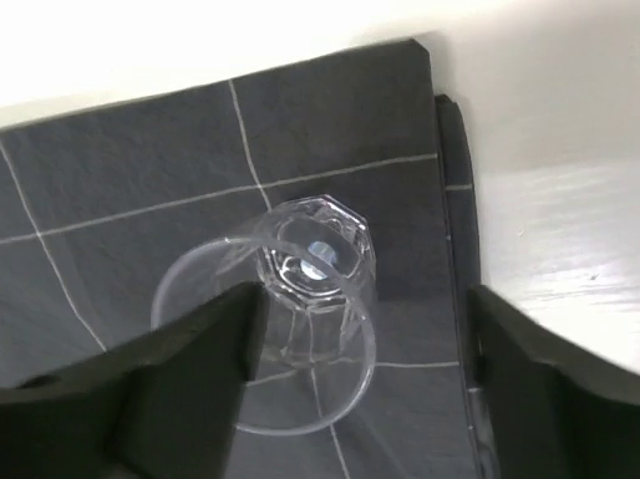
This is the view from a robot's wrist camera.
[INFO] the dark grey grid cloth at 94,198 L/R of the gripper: left
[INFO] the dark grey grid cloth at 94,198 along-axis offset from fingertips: 0.05 meters
